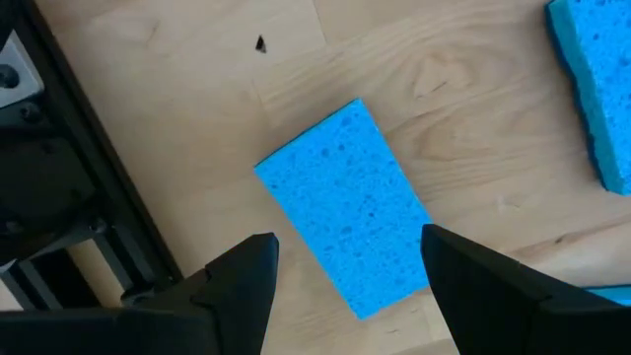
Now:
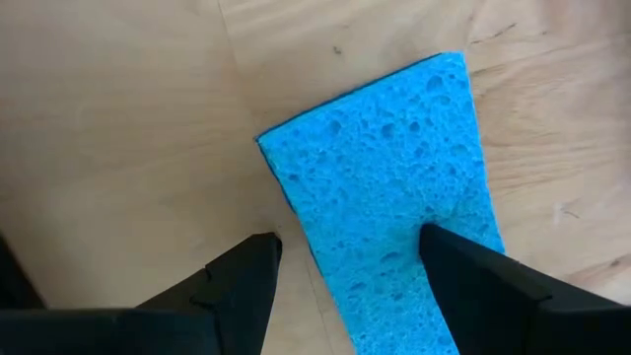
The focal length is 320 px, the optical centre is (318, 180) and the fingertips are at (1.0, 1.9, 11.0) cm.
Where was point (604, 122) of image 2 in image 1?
[529, 138]
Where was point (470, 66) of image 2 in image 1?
[417, 111]
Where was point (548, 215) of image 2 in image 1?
[493, 206]
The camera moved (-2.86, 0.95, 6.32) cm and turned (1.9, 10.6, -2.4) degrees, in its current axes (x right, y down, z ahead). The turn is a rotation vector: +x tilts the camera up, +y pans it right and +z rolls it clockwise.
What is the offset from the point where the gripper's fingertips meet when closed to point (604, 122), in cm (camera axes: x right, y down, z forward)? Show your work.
Same point in image 1: (529, 138)
Lens distortion: small
Corrected for the turn = (529, 138) rotated by (-1.9, -10.6, 2.4) degrees = (453, 159)
Shift in x = 453 - 604 = -151 px
Pixels from centre = 453 - 318 = 135 px
Depth = (focal length × move right - pixels from centre × move ahead) / shift = (320 × (-2.86) - 135 × 6.32) / (-151) = (-915.2 - 853.2) / (-151) = -1768.4 / (-151) = 11.7 cm
Right of the camera ≈ 10.6 cm
Down from the camera ≈ -2.2 cm
From the fingertips = (right, down, depth) - fingertips = (10.6, -2.2, 11.7) - (1.0, 1.9, 11.0) = (9.6, -4.1, 0.7) cm
Would the fingertips close on that exact spot? no
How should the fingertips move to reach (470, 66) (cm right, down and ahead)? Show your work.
Same point in image 1: (417, 111)
Lens distortion: small
Corrected for the turn = (417, 111) rotated by (-1.9, -10.6, 2.4) degrees = (357, 127)
Shift in x = 357 - 470 = -113 px
Pixels from centre = 357 - 318 = 39 px
Depth = (focal length × move right - pixels from centre × move ahead) / shift = (320 × (-2.86) - 39 × 6.32) / (-113) = (-915.2 - 246.48) / (-113) = -1161.68 / (-113) = 10.3 cm
Right of the camera = (x - centre x) × depth / focal length = (470 - 318) × 10.3 / 320 = 4.9 cm
Down from the camera = (y - centre y) × depth / focal length = (66 - 180) × 10.3 / 320 = -3.7 cm
From the fingertips = (right, down, depth) - fingertips = (4.9, -3.7, 10.3) - (1.0, 1.9, 11.0) = (3.9, -5.6, -0.7) cm
Would the fingertips close on that exact spot? no
